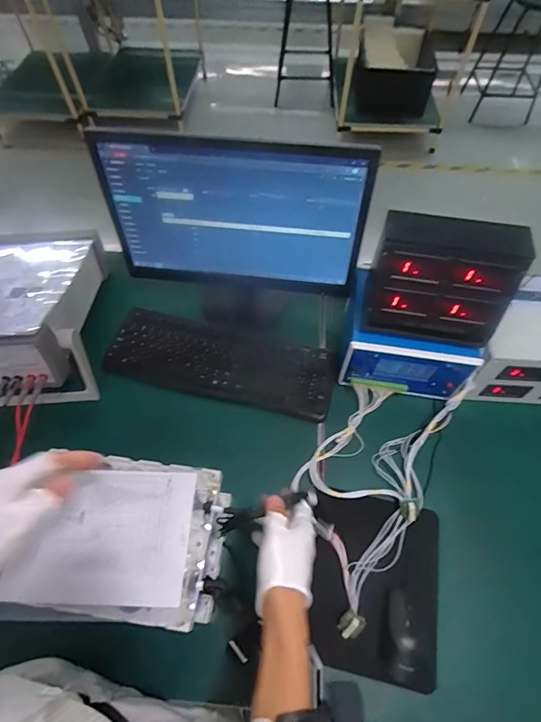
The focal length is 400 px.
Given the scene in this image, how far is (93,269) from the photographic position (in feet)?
2.641

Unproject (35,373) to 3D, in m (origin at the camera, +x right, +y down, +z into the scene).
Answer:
(-0.375, 0.020, 0.629)

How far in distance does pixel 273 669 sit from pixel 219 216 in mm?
621

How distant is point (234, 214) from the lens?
666 mm

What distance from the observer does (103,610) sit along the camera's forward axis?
0.439 metres

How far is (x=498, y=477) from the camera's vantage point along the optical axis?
0.702m

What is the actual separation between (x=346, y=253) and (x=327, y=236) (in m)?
0.049

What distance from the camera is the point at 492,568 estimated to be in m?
0.664

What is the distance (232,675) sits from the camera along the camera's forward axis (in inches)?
20.64

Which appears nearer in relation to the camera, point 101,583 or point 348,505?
point 101,583

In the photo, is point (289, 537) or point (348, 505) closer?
point (289, 537)

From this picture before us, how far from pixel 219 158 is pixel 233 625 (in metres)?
0.677

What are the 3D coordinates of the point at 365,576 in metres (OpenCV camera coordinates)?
(0.141, 0.322, 0.589)

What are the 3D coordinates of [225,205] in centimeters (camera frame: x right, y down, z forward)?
(-7.5, -25.7, 65.4)

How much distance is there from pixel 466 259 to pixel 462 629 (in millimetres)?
581

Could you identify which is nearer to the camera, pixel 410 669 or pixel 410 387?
pixel 410 669

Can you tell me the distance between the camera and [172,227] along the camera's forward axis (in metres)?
0.703

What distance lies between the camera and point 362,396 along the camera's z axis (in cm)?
71.6

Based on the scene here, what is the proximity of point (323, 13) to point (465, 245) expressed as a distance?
8.044 ft

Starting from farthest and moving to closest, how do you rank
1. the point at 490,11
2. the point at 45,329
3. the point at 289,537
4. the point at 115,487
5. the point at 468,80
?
the point at 468,80 > the point at 490,11 > the point at 45,329 > the point at 115,487 > the point at 289,537

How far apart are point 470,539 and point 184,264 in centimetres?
72.3

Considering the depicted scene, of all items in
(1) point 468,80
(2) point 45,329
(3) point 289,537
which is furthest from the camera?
(1) point 468,80

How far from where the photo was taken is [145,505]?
491 millimetres
